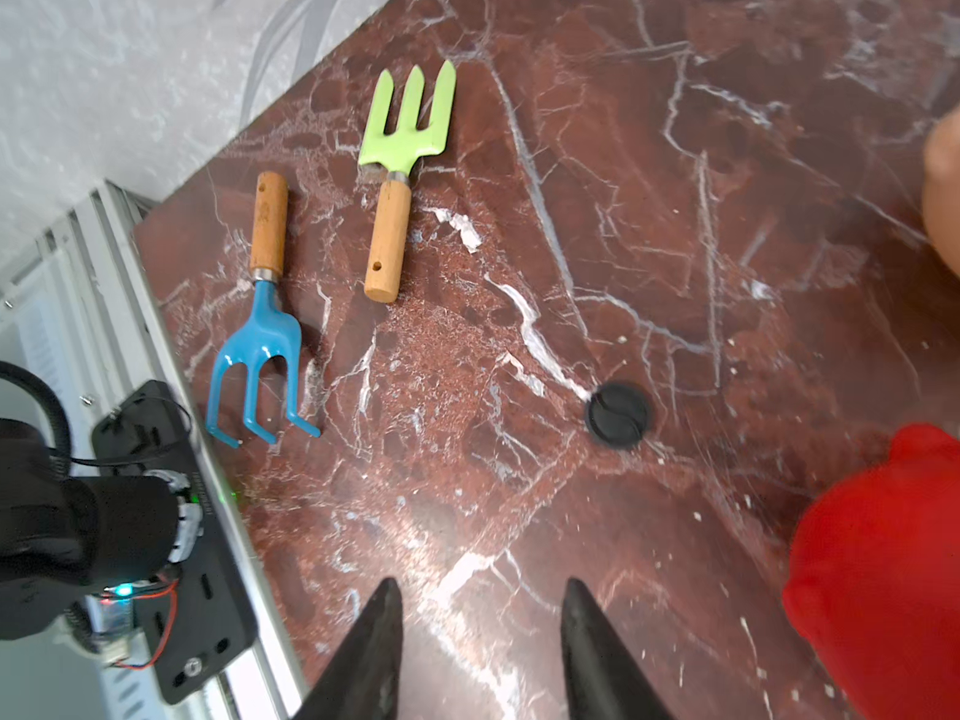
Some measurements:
If a point cloud filter discards everything nearer than a cutoff distance, which of the red pig or the black plug could survive while the other is cut? the black plug
If a robot used the black plug's position as its estimate of where the red pig is, which way would that estimate be off in the image, left or right? left
Which direction, right or left, in the camera's frame, would you tell someone to slide the gripper so it sits level with the red pig side to side? right
In the camera view, is neither 'the gripper is left of the black plug' nor 'the black plug is right of the gripper' false? yes
In image coordinates where y increases downward, which object has the smaller y value: the red pig or the black plug? the black plug
